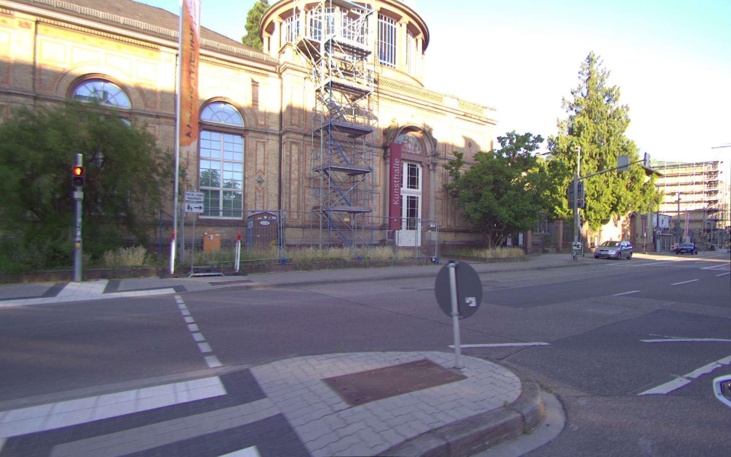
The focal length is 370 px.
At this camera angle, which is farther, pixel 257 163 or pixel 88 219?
pixel 257 163

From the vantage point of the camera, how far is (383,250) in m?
18.0

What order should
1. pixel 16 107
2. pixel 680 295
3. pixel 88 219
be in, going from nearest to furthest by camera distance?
pixel 680 295
pixel 16 107
pixel 88 219

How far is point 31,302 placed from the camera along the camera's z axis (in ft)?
26.5

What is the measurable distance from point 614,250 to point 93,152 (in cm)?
3328

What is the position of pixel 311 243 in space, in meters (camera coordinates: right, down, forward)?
(-2.68, 0.53, 17.75)

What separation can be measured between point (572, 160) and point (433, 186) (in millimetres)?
20617

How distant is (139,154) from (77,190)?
2320mm

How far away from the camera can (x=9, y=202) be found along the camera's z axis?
10461 millimetres

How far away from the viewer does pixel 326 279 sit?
12.4m

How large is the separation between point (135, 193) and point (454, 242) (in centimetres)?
1908

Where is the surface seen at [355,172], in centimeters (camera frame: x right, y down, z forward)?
(-73, -323, 2147)

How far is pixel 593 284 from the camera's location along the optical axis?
1187 cm

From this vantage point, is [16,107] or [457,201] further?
[457,201]

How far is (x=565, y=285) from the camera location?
11779 millimetres

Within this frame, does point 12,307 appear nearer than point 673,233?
Yes

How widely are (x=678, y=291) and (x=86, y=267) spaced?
56.0 feet

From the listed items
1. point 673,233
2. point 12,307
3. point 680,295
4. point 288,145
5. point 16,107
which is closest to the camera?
point 12,307

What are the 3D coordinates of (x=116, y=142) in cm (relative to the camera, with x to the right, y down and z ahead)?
(-799, -270, 1189)

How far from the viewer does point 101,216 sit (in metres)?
12.9

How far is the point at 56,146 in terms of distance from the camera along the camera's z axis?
1074cm

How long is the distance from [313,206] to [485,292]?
11229mm

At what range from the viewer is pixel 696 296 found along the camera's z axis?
9.75 m
